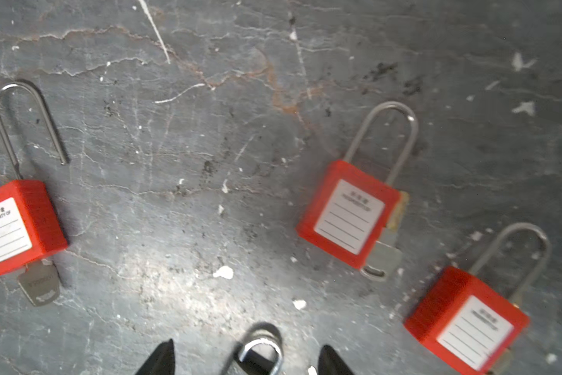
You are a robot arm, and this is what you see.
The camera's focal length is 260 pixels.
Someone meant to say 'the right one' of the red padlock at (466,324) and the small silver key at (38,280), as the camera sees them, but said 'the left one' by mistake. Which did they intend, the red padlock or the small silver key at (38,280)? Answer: the red padlock
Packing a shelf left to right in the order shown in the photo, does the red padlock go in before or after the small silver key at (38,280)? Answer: after
